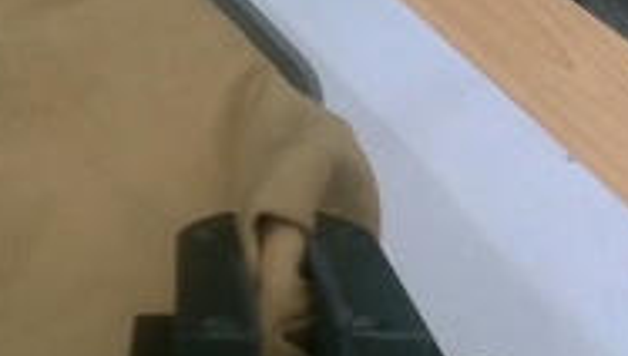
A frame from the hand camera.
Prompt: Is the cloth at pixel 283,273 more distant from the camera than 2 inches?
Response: yes

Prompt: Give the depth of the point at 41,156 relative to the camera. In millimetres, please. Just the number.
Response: 169

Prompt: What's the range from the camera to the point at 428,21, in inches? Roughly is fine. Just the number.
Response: 17

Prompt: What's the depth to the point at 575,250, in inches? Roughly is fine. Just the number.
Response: 12

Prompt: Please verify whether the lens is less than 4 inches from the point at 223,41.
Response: no

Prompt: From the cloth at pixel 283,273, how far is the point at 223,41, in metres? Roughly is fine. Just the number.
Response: 0.11

